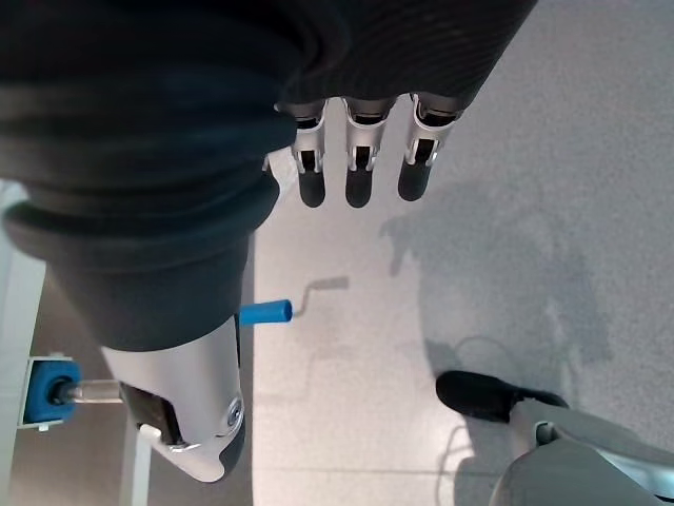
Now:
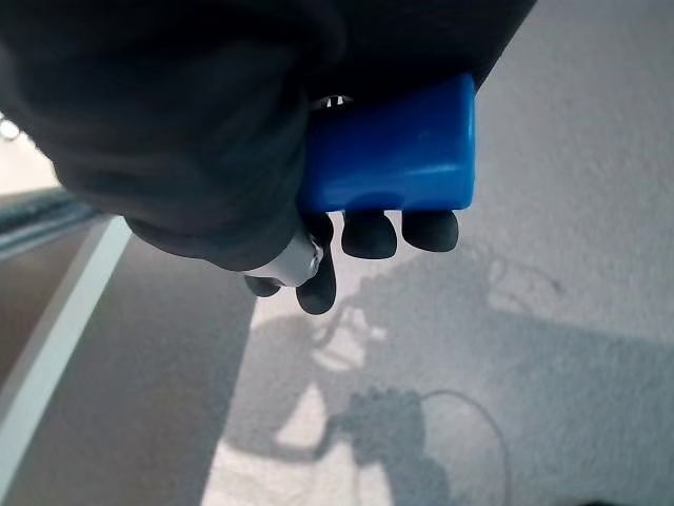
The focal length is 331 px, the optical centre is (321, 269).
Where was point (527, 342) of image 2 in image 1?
[413, 299]
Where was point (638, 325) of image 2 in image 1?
[476, 277]
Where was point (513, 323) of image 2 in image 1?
[404, 288]
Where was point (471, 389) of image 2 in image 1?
[383, 333]
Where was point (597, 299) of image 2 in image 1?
[453, 264]
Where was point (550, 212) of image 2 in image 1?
[426, 206]
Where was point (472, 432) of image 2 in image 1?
[384, 358]
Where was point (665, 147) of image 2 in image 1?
[504, 140]
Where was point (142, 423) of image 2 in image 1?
hidden
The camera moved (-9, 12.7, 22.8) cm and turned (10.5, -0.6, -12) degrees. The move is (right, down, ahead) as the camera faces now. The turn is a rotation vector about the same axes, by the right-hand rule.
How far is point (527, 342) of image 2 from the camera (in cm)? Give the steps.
Match in image 1: (413, 299)
Lens distortion: small
Without the rotation = (413, 299) rotated by (-10.5, 0.6, 12) degrees = (405, 382)
Shift in x = 405 - 527 = -122 px
Pixels from centre = 405 - 321 = 84 px
Depth = (focal length * move right - pixels from centre * move ahead) / shift = (331 * (-9) - 84 * 22.8) / (-122) = (-2979 - 1915.2) / (-122) = -4894.2 / (-122) = 40.1 cm
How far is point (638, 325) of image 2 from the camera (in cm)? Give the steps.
Match in image 1: (476, 277)
Lens distortion: small
Without the rotation = (476, 277) rotated by (-10.5, 0.6, 12) degrees = (473, 372)
Shift in x = 473 - 638 = -165 px
Pixels from centre = 473 - 321 = 152 px
Depth = (focal length * move right - pixels from centre * move ahead) / shift = (331 * (-9) - 152 * 22.8) / (-165) = (-2979 - 3465.6) / (-165) = -6444.6 / (-165) = 39.1 cm
